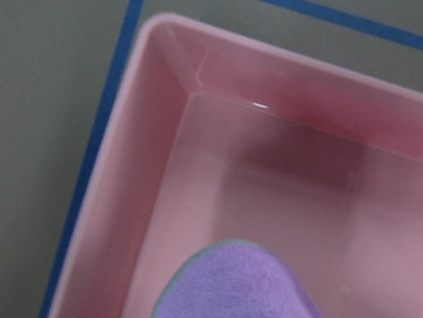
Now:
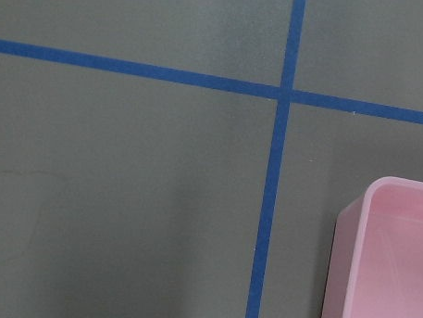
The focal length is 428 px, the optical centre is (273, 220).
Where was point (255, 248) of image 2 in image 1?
[91, 119]
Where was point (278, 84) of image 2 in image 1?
out of view
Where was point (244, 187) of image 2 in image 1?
[87, 52]
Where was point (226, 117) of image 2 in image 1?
out of view
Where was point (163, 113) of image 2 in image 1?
out of view
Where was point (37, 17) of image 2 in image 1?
out of view
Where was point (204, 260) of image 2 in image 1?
[35, 123]
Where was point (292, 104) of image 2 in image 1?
out of view
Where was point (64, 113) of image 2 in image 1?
out of view
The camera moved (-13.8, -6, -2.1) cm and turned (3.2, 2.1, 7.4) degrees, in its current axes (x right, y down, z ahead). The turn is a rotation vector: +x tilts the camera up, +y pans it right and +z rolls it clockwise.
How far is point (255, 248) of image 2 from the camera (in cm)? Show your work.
Match in image 1: (91, 119)
Lens distortion: small
Corrected for the turn = (91, 119) rotated by (-3.2, -2.1, -7.4) degrees = (64, 168)
Disparity in x = 64 − 255 = -191 px
Pixels from centre = 64 − 273 = -209 px
Depth = (focal length × move right − pixels from centre × move ahead) ÷ disparity = (428 × (-13.8) − (-209) × (-2.1)) ÷ (-191) = (-5906.4 − 438.9) ÷ (-191) = -6345.3 ÷ (-191) = 33.2 cm
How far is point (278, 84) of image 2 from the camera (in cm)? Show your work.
Match in image 1: out of view, so can't triangulate
Estimated depth ≈ 33.7 cm
